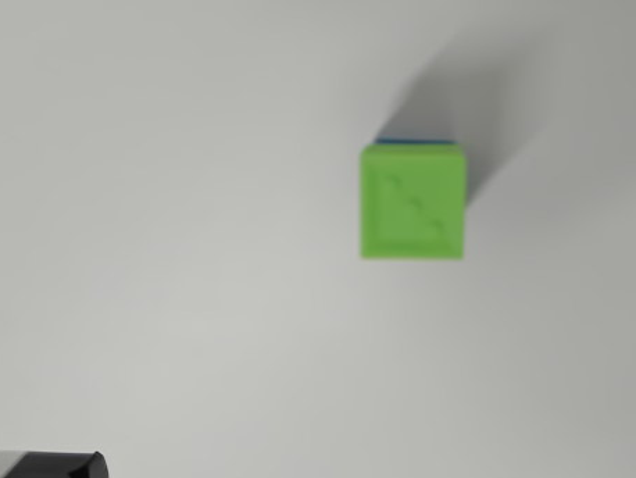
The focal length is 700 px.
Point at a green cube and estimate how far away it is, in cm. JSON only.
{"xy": [411, 182], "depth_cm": 35.5}
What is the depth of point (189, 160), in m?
0.457
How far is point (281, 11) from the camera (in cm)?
43.0
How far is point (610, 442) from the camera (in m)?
0.513
